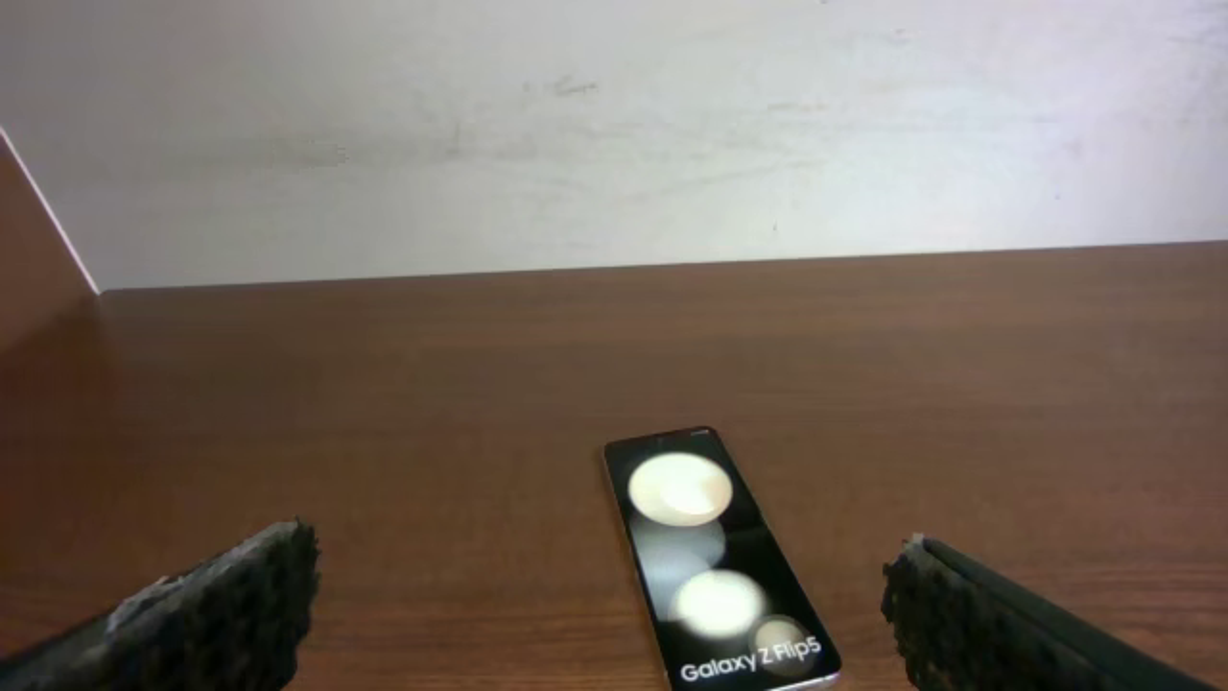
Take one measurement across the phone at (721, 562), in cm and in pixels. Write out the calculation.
True size: about 6.9 cm
Edge pixels: (642, 586), (777, 547)
Size in the image = sqrt((777 - 642)^2 + (586 - 547)^2) = 141 px
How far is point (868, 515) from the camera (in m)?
0.319
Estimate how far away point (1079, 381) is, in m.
0.411
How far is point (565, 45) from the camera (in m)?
0.524
